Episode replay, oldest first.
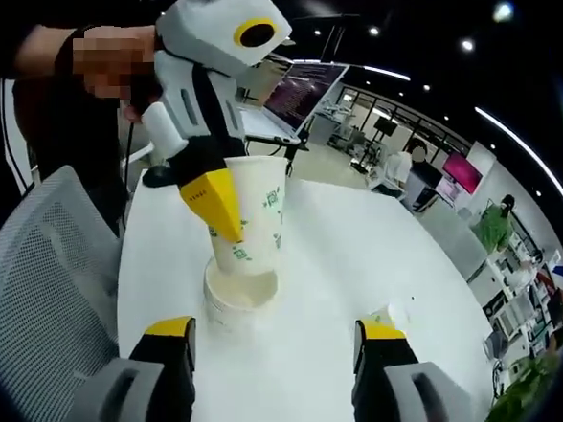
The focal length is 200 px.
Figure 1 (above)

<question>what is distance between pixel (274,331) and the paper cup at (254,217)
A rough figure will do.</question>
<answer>20 centimeters</answer>
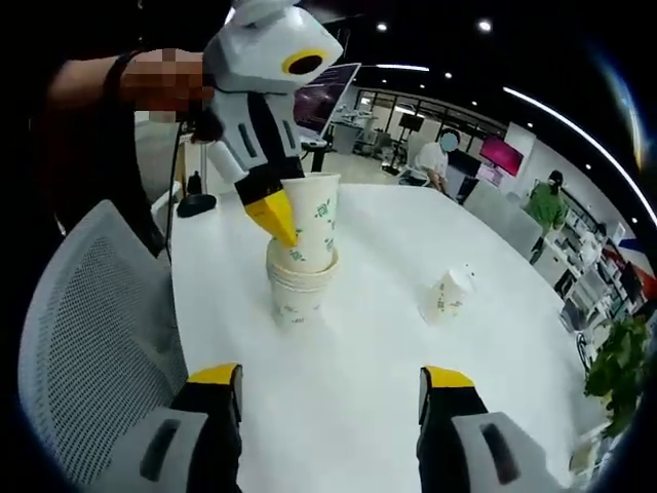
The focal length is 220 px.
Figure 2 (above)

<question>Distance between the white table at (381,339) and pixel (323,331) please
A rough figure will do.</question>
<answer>8 centimeters</answer>
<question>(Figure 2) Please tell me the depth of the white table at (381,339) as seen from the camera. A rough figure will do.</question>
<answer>28 centimeters</answer>
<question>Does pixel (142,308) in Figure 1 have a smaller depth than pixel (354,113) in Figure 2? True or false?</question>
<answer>True</answer>
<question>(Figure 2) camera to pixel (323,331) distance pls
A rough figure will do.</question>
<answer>27 centimeters</answer>
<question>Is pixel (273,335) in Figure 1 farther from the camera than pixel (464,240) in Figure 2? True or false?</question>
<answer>False</answer>
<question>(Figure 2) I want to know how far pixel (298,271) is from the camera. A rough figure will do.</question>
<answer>19 centimeters</answer>
